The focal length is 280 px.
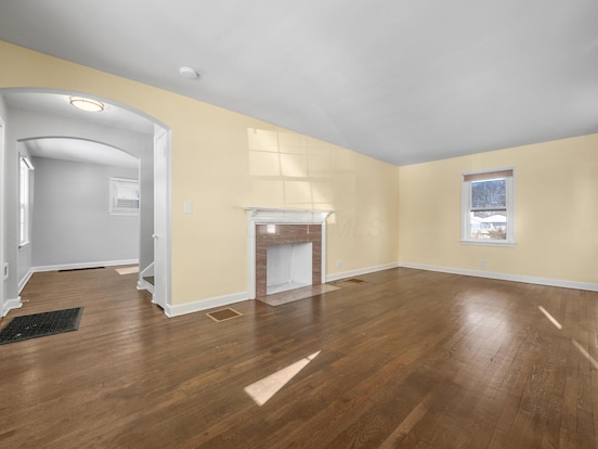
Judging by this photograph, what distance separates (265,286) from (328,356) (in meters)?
2.02

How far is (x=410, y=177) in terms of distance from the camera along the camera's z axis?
22.1 ft

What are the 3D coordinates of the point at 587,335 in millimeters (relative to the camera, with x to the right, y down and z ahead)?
(2833, 1089, 2568)

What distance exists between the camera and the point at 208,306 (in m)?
3.62

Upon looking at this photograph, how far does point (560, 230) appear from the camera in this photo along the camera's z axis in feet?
15.0

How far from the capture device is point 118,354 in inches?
95.7

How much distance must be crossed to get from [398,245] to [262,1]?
19.8 ft

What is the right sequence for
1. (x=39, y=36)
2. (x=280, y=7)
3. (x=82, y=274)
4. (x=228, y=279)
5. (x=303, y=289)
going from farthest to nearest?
(x=82, y=274)
(x=303, y=289)
(x=228, y=279)
(x=39, y=36)
(x=280, y=7)

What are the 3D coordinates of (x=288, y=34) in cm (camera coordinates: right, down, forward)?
(-7, -151, 225)

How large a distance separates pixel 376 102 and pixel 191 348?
336 cm

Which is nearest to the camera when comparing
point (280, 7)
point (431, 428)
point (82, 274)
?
point (431, 428)

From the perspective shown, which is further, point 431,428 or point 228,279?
point 228,279

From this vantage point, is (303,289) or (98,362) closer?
(98,362)

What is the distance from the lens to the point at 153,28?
2263 mm

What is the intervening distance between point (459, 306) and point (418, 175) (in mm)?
3844

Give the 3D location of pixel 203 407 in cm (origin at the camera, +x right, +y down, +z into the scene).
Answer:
(-56, 109, 169)

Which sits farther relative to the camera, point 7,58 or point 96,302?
point 96,302

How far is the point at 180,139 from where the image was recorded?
345 cm

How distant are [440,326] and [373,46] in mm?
2767

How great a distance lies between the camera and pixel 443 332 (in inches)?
107

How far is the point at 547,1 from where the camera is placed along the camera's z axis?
1.80m

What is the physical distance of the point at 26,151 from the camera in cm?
570

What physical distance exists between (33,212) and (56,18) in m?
6.18
